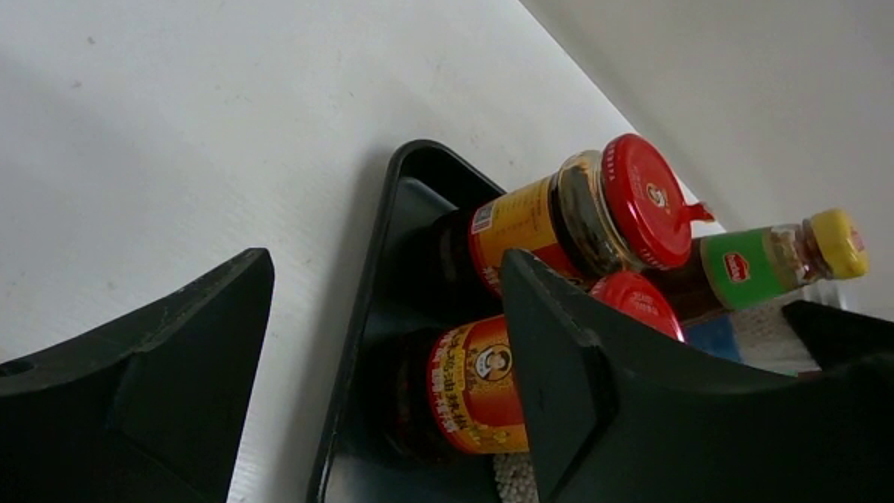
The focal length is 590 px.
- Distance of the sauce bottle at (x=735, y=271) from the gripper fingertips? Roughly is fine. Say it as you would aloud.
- Two hundred twenty-five millimetres.
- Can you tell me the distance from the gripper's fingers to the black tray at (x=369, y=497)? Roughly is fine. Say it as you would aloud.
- One hundred seventy-one millimetres.
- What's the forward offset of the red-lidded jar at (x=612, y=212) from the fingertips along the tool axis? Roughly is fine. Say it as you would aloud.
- Seventy-five millimetres.
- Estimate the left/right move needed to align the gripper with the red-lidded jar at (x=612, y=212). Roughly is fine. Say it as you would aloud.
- Ninety-six millimetres to the right.
